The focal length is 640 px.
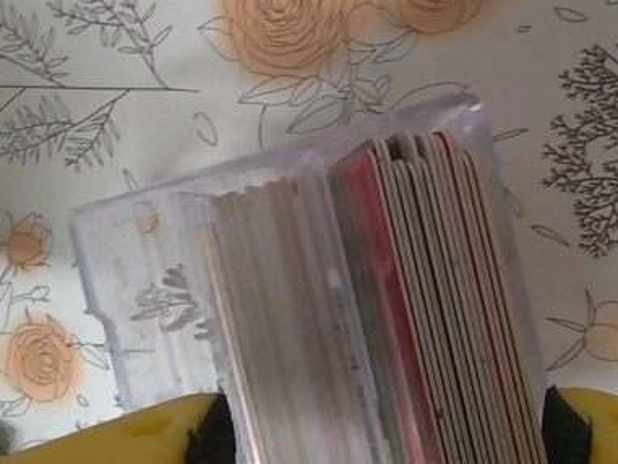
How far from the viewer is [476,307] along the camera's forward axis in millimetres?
106

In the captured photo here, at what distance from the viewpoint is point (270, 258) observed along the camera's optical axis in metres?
0.107

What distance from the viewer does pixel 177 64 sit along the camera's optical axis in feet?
0.614

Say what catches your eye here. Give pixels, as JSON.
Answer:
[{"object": "cards", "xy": [417, 309]}, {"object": "clear tray", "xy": [158, 260]}]

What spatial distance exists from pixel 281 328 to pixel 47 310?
5.37 inches

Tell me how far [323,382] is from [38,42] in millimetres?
158

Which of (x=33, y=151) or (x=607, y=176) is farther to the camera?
(x=33, y=151)

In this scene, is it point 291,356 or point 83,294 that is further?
point 83,294

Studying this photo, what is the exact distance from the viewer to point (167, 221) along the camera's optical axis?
195mm

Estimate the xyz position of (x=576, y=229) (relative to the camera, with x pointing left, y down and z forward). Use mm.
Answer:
(-65, 0, 148)

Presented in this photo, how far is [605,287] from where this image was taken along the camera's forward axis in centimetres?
14.7

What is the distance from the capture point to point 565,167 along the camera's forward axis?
0.483 ft

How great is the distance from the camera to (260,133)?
0.179 meters

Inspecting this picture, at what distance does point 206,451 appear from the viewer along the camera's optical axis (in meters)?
0.086

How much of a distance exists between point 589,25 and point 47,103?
0.164 m

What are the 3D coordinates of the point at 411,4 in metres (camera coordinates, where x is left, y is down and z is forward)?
(-0.026, -0.059, 0.157)

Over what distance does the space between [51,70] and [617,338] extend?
183mm

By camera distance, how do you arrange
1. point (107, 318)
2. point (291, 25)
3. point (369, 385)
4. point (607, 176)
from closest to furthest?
point (369, 385) < point (607, 176) < point (291, 25) < point (107, 318)
